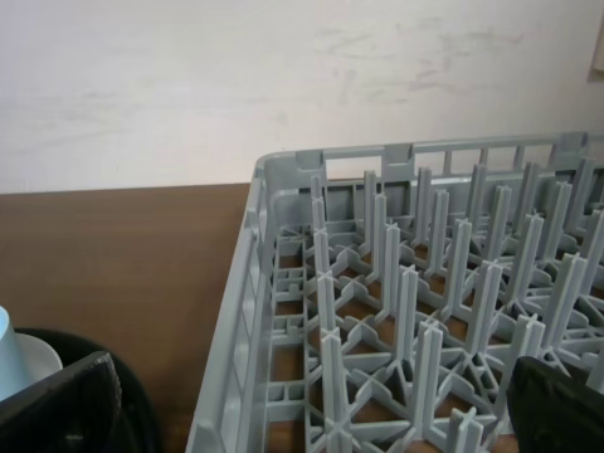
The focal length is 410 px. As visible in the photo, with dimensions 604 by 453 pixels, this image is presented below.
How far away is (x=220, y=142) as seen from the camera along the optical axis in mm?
610

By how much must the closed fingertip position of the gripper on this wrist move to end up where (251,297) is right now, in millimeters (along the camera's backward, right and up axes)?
(-171, -35, -11)

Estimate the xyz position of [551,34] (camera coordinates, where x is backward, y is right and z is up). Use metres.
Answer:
(-0.507, 0.318, 0.244)

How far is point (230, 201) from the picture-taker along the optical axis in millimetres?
589

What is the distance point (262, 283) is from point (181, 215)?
29.2cm

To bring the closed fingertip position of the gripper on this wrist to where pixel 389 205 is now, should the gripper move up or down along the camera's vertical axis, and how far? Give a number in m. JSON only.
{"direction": "up", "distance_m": 0.059}

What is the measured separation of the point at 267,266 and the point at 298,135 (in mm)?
293

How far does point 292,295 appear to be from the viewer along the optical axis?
372 millimetres

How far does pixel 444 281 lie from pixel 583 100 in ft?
1.236

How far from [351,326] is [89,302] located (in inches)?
10.44

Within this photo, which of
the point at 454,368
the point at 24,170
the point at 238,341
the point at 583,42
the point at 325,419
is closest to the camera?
the point at 238,341

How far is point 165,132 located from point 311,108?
0.220m

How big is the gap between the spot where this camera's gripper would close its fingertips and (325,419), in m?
0.173

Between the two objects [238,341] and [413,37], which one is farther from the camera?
[413,37]

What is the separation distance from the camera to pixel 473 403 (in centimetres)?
25.9

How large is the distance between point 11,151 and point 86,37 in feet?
0.758

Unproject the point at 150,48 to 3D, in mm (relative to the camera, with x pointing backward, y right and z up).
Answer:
(-551, -204, 240)

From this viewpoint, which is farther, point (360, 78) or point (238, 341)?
point (360, 78)

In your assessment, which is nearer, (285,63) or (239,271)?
(239,271)

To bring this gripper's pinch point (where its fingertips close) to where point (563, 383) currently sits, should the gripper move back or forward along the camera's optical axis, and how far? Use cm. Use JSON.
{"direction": "back", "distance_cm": 1.9}

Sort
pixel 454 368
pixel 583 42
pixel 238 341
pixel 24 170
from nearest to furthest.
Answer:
pixel 238 341, pixel 454 368, pixel 583 42, pixel 24 170

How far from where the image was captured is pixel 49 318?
392 mm

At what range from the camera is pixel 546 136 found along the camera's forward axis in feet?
1.440

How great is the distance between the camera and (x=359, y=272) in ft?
1.298

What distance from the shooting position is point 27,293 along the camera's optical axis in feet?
1.411

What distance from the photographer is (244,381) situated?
8.84 inches

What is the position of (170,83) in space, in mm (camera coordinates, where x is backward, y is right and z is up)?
(-573, -184, 200)
